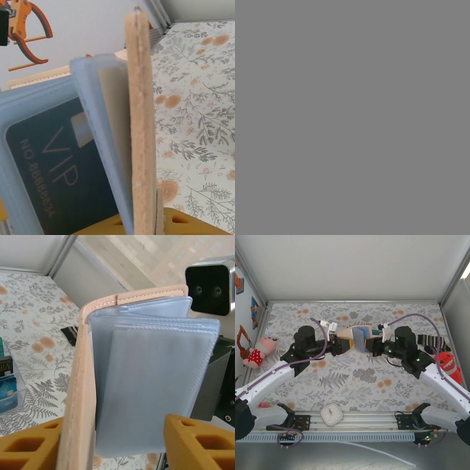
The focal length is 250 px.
<question>How big is the sideways gap from the hand to the dark card at (63, 170), and which way? [inches] Use a full sentence.</question>
<answer>I need to move sideways to line up with the dark card at (63, 170), and the move is 1.2 in left.</answer>
